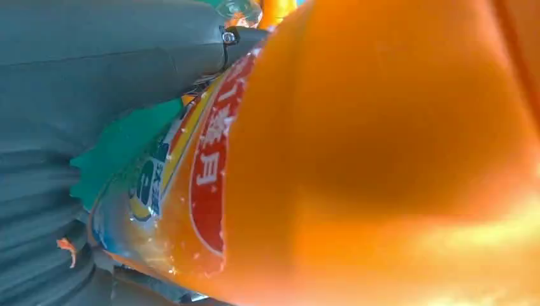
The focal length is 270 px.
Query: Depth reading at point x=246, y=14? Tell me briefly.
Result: Measured from the camera, point x=246, y=14 is 0.351 m away.
